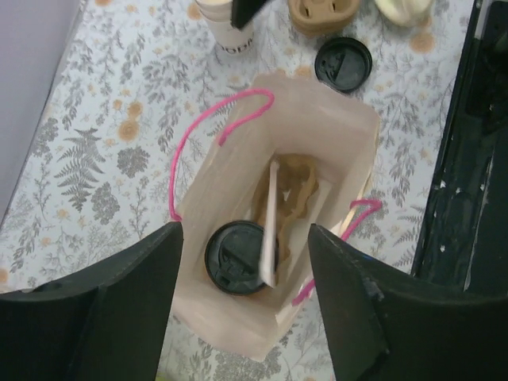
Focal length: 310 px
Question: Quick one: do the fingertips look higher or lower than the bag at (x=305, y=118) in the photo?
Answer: lower

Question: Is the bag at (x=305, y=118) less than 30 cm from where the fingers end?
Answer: yes

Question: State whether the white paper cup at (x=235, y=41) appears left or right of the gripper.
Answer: left

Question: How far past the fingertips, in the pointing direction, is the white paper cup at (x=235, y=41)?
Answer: 43.5 cm

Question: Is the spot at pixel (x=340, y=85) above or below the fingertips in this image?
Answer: above

